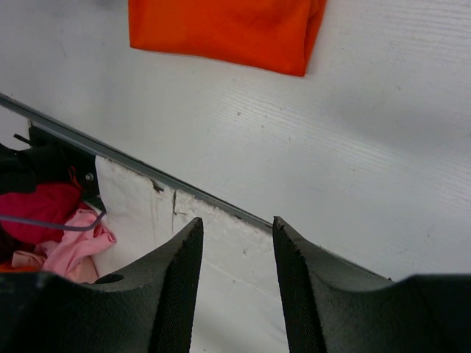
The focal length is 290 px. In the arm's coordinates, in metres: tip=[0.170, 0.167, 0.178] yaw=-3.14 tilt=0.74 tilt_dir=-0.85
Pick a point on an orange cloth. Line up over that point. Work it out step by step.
Orange cloth: at (268, 34)
Going straight down, the gripper lands at: (327, 149)
Offset right in the picture ~ -0.058 m
Offset up in the picture ~ 0.103 m
Picture right, in the arm's axes = (cos(yaw), sin(yaw)) = (cos(-3.14), sin(-3.14)) = (-1.000, -0.002)
Picture up, in the arm's axes = (-sin(yaw), cos(yaw)) = (0.002, -1.000)
Move = offset right * picture right + offset up * picture up = -0.058 * (-1.000, -0.002) + 0.103 * (0.002, -1.000) = (0.058, -0.103) m
Goal = tip + move = (0.170, 0.167) + (0.058, -0.103) = (0.228, 0.064) m
Length of the move = sqrt(0.058**2 + (-0.103)**2) = 0.118 m
Lined up already (within 0.02 m)? 0.118 >= 0.02, so no
